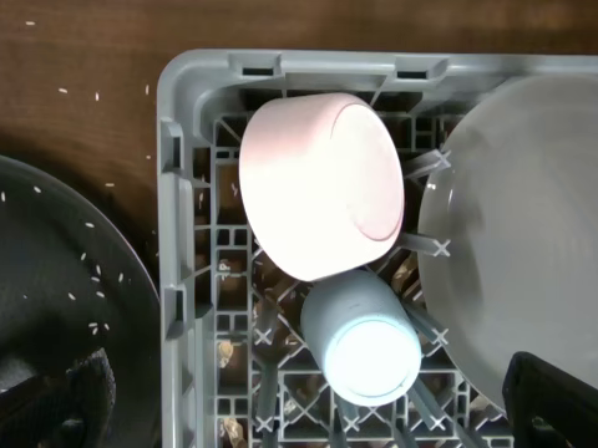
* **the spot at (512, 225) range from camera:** 24.2 centimetres.
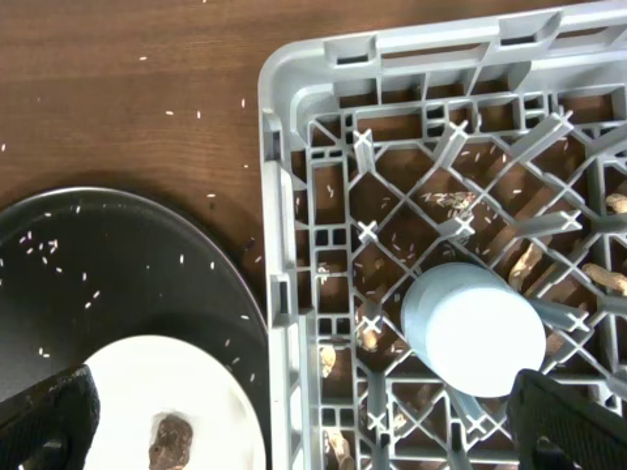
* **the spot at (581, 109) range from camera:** 31.1 centimetres.
